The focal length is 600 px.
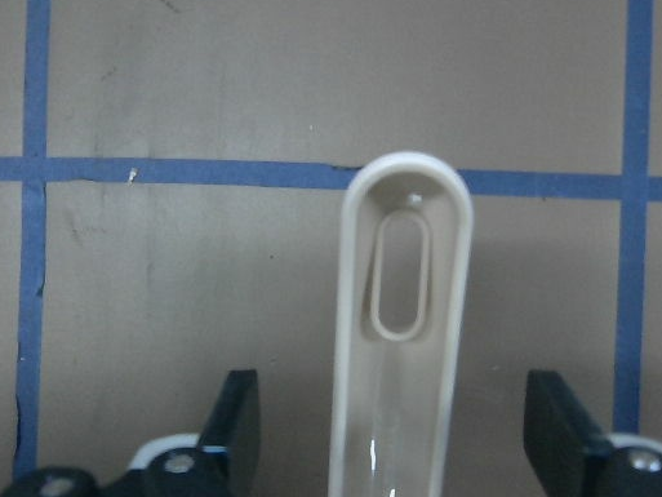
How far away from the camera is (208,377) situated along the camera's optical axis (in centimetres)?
23.7

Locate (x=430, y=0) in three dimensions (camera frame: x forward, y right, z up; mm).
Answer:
(234, 39, 97)

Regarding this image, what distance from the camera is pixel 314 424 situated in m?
0.232

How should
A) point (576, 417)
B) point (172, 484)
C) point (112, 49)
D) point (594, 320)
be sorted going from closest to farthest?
point (172, 484)
point (576, 417)
point (594, 320)
point (112, 49)

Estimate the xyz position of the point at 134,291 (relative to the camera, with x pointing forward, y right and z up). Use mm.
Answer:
(241, -78, -17)

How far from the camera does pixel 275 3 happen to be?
0.784ft

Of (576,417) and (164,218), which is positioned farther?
(164,218)

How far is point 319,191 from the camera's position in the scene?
0.236 metres

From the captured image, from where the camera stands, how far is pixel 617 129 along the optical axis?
225 mm

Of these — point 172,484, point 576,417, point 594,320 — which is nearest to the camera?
point 172,484

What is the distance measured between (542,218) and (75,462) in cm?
20.9

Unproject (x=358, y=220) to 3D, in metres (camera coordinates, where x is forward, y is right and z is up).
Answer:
(0.216, 0.010, 0.010)

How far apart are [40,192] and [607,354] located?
232mm

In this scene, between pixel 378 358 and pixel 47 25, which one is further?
pixel 47 25

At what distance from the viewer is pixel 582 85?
227mm

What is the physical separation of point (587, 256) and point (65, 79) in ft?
0.718

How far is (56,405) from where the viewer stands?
0.242 meters

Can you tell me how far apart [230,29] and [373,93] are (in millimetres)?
63

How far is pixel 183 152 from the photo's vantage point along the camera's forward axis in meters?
0.241

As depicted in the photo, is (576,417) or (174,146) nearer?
(576,417)

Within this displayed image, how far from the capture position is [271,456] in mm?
233

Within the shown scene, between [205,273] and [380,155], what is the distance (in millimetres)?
83

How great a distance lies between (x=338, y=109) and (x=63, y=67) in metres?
0.113
